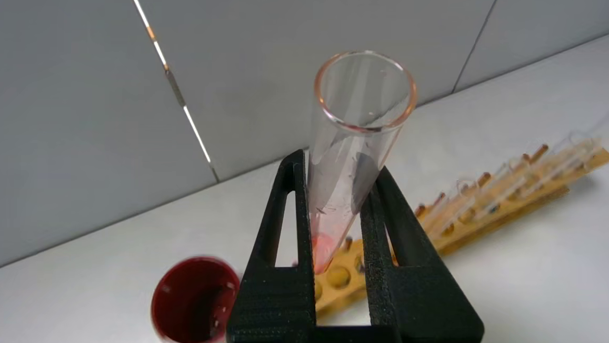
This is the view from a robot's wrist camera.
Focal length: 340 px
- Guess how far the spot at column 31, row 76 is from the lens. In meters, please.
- Its depth is about 0.261 m.
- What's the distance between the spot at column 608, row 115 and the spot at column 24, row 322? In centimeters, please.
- About 84.4 cm apart.
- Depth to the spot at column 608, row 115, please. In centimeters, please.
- Looks like 52.1 cm.
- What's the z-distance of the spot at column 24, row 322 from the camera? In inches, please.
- That's 15.2 in.
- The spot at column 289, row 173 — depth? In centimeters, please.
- It's roughly 12.1 cm from the lens.
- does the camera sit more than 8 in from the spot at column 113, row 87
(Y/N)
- Y
